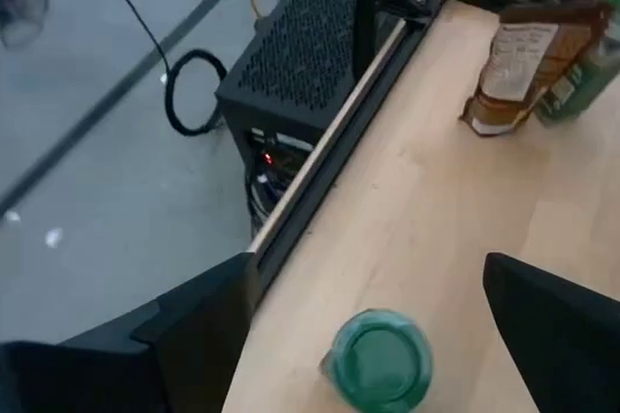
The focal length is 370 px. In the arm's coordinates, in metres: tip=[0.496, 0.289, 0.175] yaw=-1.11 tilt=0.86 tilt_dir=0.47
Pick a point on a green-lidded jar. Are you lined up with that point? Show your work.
Green-lidded jar: pixel (377, 360)
Where the gripper would land, going straight down: (360, 324)
Gap right in the image: about 0.007 m
Gap up in the image: about -0.015 m
Image right, in the arm's axes = (cos(yaw), sin(yaw)) = (cos(-1.11), sin(-1.11)) = (0.445, -0.896)
Image up, in the arm's axes = (-sin(yaw), cos(yaw)) = (0.896, 0.445)
Move = gap right * image right + gap up * image up = 0.007 * (0.445, -0.896) + (-0.015) * (0.896, 0.445) = (-0.010, -0.013) m
Target = tip + move = (0.496, 0.289) + (-0.010, -0.013) = (0.486, 0.276) m
Length of the move = sqrt((-0.010)^2 + (-0.013)^2) = 0.016 m
Lined up (within 0.02 m)? 0.016 < 0.02, so yes
